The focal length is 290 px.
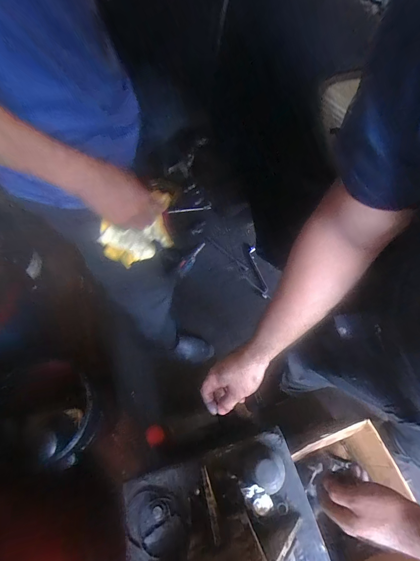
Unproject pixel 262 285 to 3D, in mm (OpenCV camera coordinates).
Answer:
(237, 23, 1306)

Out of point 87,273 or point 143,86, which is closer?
point 143,86

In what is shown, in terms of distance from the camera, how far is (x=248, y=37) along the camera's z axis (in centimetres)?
43.8

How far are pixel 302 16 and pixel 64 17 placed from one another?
434 mm

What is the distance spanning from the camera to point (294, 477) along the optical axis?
0.546m

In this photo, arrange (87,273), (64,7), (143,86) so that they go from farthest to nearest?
(87,273), (143,86), (64,7)

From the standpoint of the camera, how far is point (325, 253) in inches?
13.77

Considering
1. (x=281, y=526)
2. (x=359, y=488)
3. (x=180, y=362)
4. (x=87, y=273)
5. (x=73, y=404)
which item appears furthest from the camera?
(x=87, y=273)

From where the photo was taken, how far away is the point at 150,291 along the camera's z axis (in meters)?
1.320

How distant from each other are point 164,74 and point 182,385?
101.3 cm

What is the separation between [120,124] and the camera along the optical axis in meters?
0.444

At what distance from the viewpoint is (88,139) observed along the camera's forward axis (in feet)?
1.479

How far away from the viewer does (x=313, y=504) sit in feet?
2.789

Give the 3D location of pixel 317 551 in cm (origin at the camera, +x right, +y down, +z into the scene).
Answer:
(18.8, 47.1, 50.5)

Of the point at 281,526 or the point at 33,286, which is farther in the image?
the point at 33,286

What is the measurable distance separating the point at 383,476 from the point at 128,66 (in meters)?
1.159

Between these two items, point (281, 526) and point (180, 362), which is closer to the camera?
point (281, 526)

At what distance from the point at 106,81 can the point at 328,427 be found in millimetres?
1165

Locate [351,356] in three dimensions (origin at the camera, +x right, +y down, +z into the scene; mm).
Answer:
(228, 122, 467)

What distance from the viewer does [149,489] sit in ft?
1.764

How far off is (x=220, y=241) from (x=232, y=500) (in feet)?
3.580

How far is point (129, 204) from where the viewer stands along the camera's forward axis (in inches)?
17.19

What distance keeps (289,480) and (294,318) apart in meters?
0.356
